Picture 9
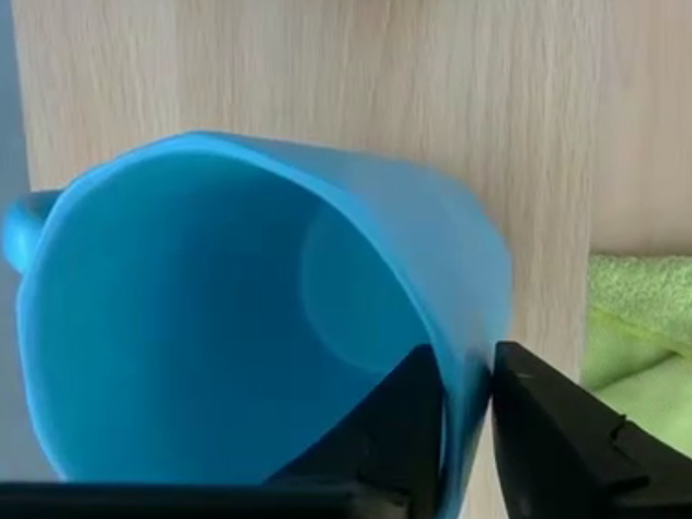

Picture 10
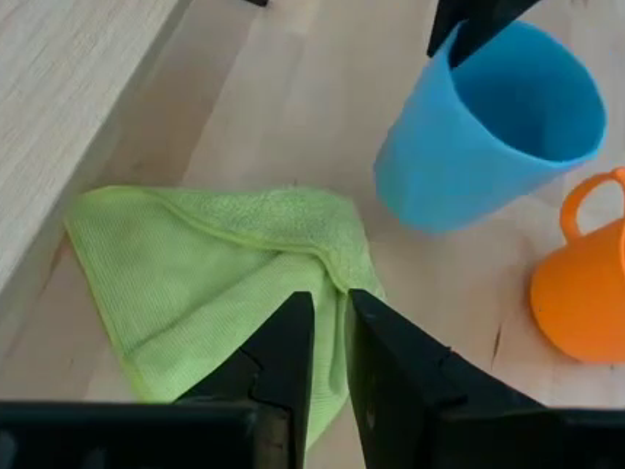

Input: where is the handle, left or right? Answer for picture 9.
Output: Left
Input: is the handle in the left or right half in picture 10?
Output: Right
